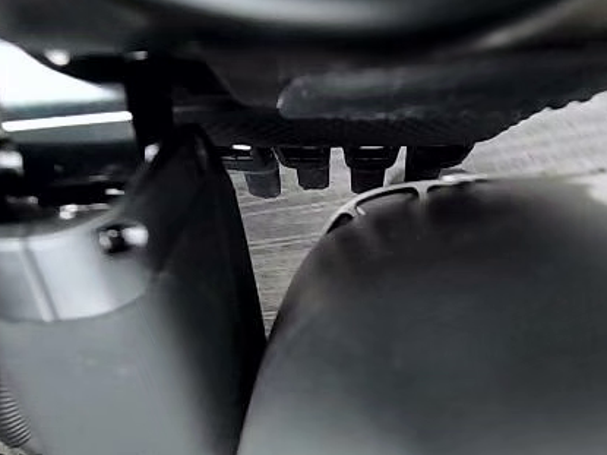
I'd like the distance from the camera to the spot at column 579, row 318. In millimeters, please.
roughly 61 mm

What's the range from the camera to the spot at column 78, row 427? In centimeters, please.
roughly 6.2 cm

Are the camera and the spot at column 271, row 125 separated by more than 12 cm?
no

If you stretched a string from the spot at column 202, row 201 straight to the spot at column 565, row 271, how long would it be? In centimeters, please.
roughly 5.8 cm

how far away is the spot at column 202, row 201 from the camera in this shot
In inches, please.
roughly 2.6 in

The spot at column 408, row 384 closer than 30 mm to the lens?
no

